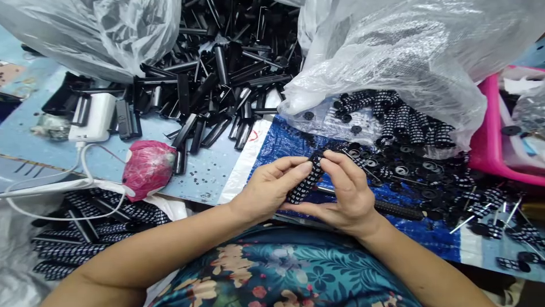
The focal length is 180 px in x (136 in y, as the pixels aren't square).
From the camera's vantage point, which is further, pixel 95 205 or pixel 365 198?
pixel 95 205

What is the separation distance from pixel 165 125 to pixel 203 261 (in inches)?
14.03

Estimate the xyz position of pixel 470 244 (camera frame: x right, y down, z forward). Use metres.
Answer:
(0.356, 0.216, 0.311)

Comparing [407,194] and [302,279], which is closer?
[302,279]

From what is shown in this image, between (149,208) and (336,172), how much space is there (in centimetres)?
45.4

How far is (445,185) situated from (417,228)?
0.12 meters

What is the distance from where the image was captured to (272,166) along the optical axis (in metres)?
0.24

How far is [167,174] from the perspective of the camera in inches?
13.43

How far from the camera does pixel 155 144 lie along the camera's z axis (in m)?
0.35

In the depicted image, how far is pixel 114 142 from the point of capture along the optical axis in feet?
1.31

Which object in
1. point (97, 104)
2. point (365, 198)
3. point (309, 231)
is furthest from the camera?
point (97, 104)

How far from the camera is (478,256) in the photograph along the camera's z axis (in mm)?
308

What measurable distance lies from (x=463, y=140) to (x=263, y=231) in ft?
1.31

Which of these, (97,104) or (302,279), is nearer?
(302,279)

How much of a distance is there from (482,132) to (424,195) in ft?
0.61

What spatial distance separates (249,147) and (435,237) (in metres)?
0.41

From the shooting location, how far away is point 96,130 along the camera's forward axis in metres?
0.38

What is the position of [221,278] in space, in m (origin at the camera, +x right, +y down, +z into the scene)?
(-0.059, 0.191, 0.206)

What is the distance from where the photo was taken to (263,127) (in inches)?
15.08

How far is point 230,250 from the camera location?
0.839 ft

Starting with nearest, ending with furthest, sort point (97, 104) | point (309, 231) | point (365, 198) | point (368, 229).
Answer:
point (365, 198) < point (368, 229) < point (309, 231) < point (97, 104)

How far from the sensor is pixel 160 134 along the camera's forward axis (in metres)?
0.40

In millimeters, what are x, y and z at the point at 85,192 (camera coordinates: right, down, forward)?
(-413, 116, 405)
